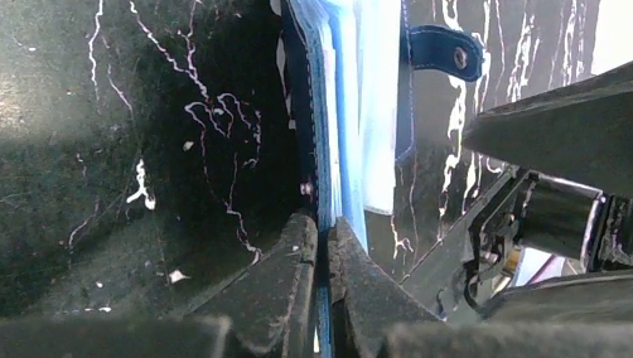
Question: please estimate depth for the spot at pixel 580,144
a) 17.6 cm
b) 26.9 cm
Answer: a

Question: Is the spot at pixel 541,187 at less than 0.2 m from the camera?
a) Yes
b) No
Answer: b

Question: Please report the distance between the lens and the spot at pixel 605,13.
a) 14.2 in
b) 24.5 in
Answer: b

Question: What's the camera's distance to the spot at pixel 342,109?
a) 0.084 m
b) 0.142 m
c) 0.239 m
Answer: b

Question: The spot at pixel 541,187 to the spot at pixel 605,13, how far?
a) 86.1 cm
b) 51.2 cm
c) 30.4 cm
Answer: c

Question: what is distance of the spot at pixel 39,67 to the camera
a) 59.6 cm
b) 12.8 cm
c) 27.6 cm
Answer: b

